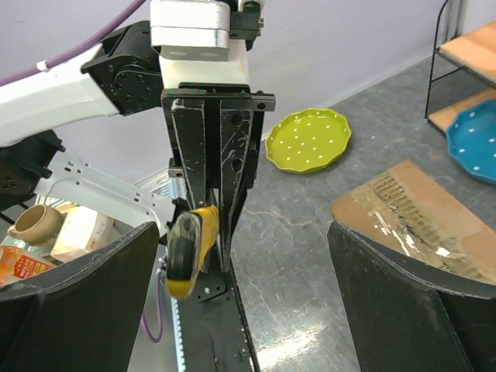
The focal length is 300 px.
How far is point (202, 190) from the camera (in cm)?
22.0
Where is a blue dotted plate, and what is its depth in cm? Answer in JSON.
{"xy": [470, 135], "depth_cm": 53.7}
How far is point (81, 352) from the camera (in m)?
0.08
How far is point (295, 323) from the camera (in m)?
0.48
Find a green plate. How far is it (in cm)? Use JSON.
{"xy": [311, 139], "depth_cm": 70.2}
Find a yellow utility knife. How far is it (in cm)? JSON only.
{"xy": [191, 236], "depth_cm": 11.7}
